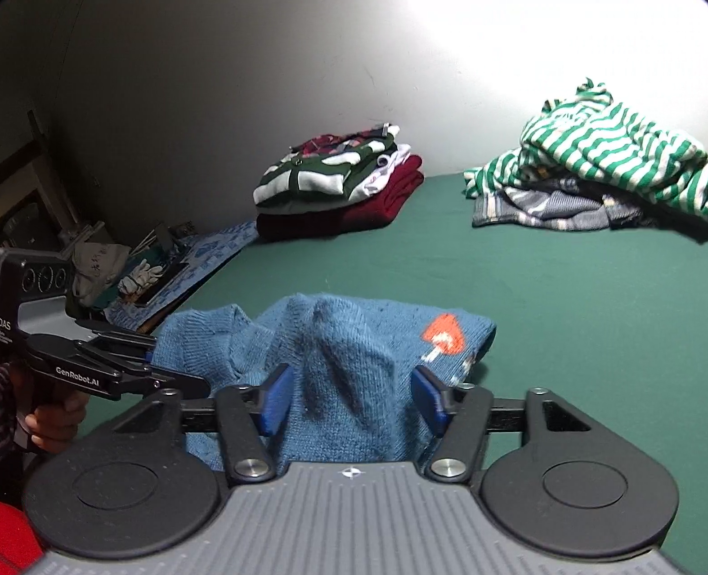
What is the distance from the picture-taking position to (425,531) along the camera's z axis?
0.039 m

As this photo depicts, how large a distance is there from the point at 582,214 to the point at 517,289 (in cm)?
13.9

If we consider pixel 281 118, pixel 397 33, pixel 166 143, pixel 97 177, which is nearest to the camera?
pixel 397 33

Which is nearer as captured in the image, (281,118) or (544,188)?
(544,188)

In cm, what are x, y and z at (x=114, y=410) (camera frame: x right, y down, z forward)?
(-32.3, 16.6, 34.3)

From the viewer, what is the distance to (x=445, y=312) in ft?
0.708

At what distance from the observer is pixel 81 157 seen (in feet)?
4.467

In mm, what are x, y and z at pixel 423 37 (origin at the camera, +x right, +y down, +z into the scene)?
(120, -427, 448)

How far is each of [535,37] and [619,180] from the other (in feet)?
0.971

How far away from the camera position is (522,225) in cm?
35.9

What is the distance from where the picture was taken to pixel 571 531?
33mm

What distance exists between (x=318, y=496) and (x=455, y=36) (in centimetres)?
61.2

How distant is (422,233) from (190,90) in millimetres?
802

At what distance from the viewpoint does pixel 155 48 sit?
0.689m

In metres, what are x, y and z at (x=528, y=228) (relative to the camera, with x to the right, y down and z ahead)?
(0.203, -0.069, 0.348)

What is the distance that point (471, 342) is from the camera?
7.52 inches

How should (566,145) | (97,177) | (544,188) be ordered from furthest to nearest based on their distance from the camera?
(97,177), (544,188), (566,145)

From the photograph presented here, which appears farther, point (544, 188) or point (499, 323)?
point (544, 188)

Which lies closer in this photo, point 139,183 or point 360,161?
point 360,161

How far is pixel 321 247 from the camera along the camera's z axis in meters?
0.518

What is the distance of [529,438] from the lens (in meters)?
0.066

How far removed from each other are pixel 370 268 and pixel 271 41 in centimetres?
56.8

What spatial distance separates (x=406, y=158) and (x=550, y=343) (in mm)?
456
